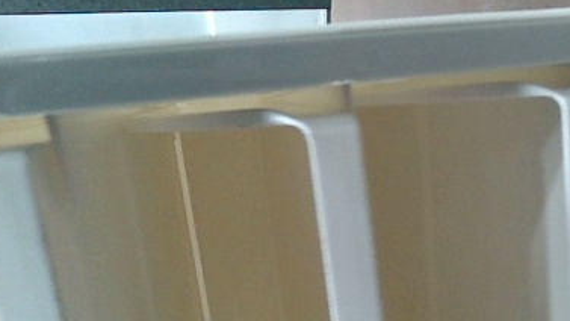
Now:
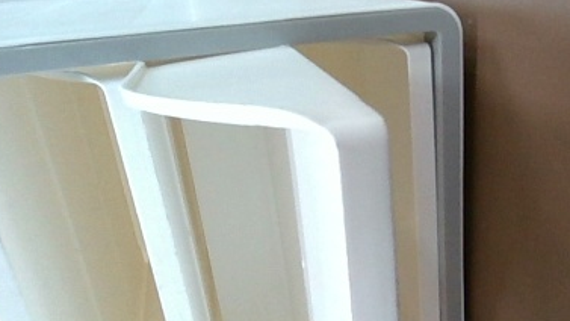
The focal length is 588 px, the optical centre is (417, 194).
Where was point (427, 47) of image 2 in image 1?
out of view
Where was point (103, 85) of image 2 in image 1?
out of view
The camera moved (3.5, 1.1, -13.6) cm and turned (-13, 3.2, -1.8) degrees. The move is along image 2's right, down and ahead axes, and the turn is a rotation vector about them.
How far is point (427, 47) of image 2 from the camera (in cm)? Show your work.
Same point in image 1: out of view, so can't triangulate
Estimated depth ≈ 28.2 cm
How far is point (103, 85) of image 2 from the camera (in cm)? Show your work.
Same point in image 1: out of view, so can't triangulate
Estimated depth ≈ 23.8 cm
